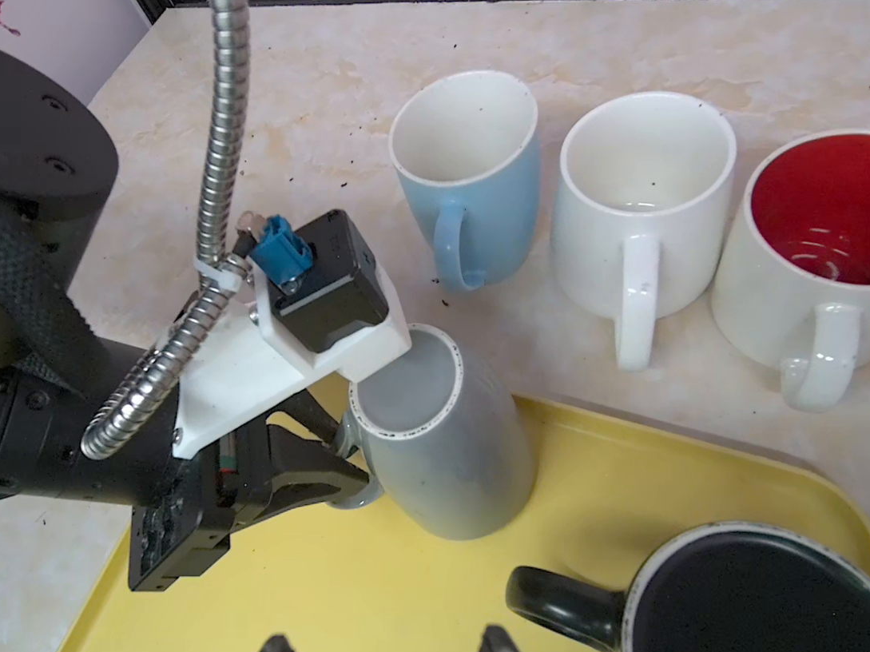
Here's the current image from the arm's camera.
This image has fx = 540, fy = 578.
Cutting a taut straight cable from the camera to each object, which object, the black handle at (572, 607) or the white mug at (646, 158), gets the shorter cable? the black handle
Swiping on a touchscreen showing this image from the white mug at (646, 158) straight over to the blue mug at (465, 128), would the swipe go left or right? left
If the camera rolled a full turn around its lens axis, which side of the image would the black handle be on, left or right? right
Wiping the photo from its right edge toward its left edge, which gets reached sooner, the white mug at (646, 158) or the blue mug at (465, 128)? the white mug
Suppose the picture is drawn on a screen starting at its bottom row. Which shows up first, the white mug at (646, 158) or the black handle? the black handle
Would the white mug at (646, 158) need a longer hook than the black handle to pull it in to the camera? yes
